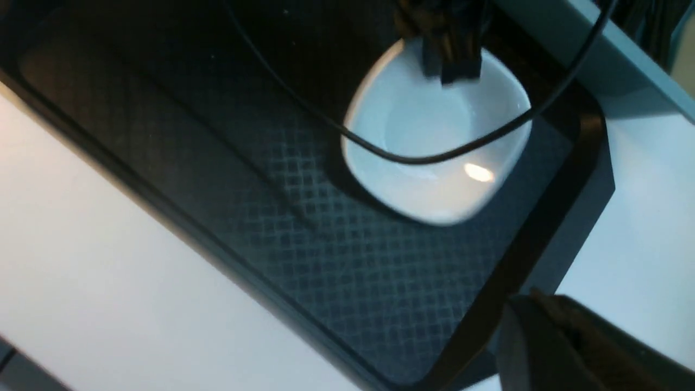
Prompt: Where along the depth axis is the surface at [447, 114], counting from the camera? Answer in inches. No need to be exact.
Response: 15 inches

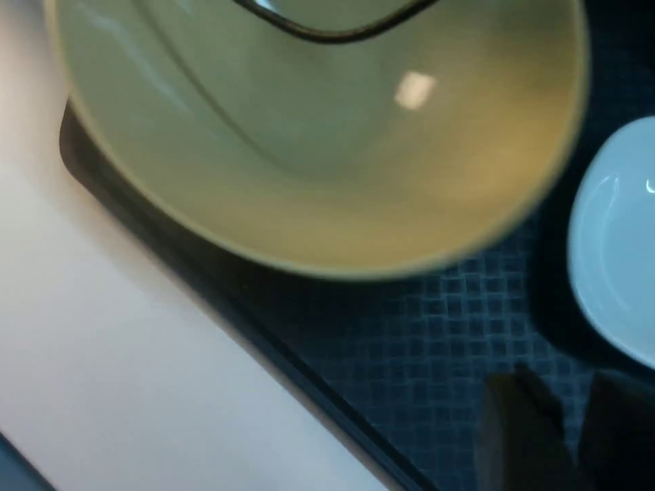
Prompt: Where along the depth axis is the surface at [500, 58], counting from the camera? Answer in inches. No need to be exact.
Response: 12 inches

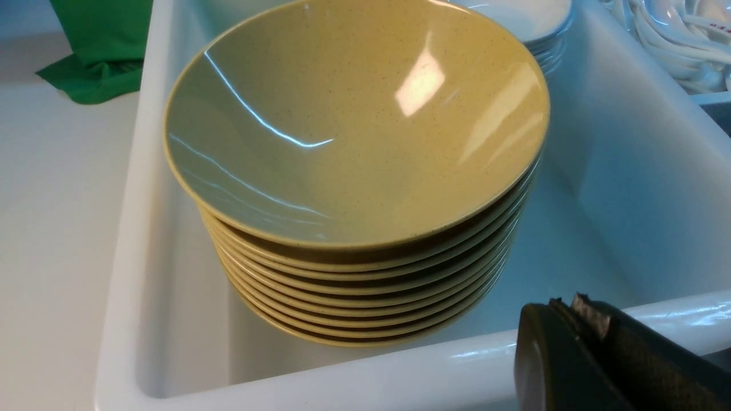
Prompt: Where along the depth axis is the surface at [670, 103], counting from the camera? Answer in inches. No need to be exact.
Response: 14 inches

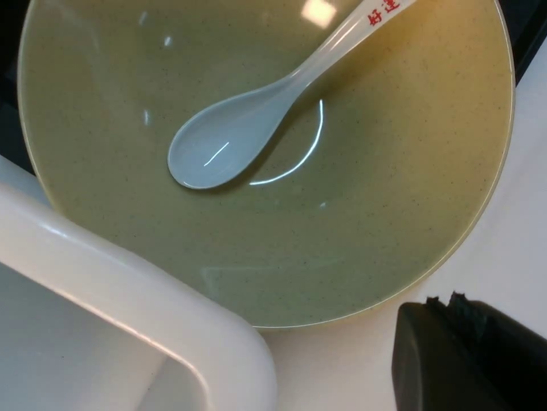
Prompt: Where along the depth axis is the surface at [431, 72], counting from the camera? Answer in inches. No need to be exact.
Response: 10 inches

